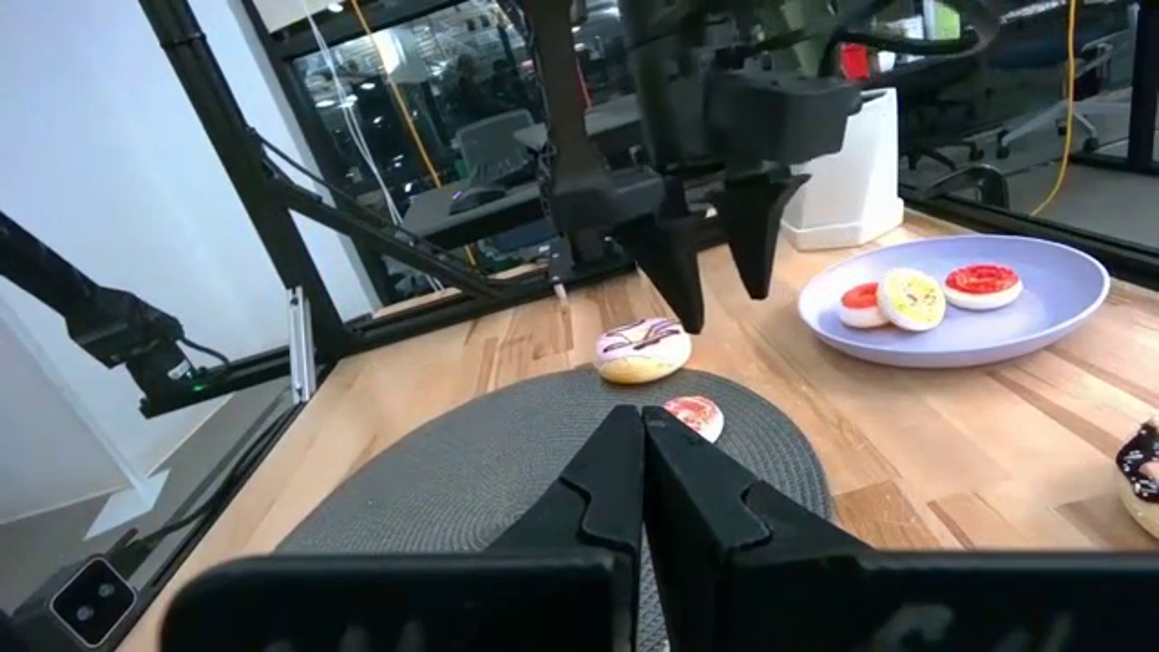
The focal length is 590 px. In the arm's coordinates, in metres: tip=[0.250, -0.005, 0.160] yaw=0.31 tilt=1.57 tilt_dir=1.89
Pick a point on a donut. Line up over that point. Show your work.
Donut: at (645, 346)
Spot straight below the gripper: below the image
Error right in the image ~ -0.008 m
Error up in the image ~ 0.344 m
Image right, in the arm's axes = (cos(yaw), sin(yaw)) = (cos(0.31), sin(0.31)) = (0.952, 0.305)
Image up, in the arm's axes = (-sin(yaw), cos(yaw)) = (-0.305, 0.952)
Move = error right * image right + error up * image up = -0.008 * (0.952, 0.305) + 0.344 * (-0.305, 0.952) = (-0.113, 0.325) m
Target = tip + move = (0.250, -0.005) + (-0.113, 0.325) = (0.137, 0.320) m
Length of the move = sqrt((-0.113)**2 + 0.325**2) = 0.344 m
Lined up before the move (within 0.02 m)? 0.344 >= 0.02, so no
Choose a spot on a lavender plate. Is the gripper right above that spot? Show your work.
Lavender plate: at (1033, 317)
Spot straight below the gripper: below the image
Error right in the image ~ 0.253 m
Error up in the image ~ 0.282 m
Image right, in the arm's axes = (cos(yaw), sin(yaw)) = (cos(0.31), sin(0.31)) = (0.952, 0.305)
Image up, in the arm's axes = (-sin(yaw), cos(yaw)) = (-0.305, 0.952)
Move = error right * image right + error up * image up = 0.253 * (0.952, 0.305) + 0.282 * (-0.305, 0.952) = (0.155, 0.346) m
Target = tip + move = (0.250, -0.005) + (0.155, 0.346) = (0.405, 0.341) m
Length of the move = sqrt(0.155**2 + 0.346**2) = 0.379 m
Lined up (within 0.02 m)? 0.379 >= 0.02, so no
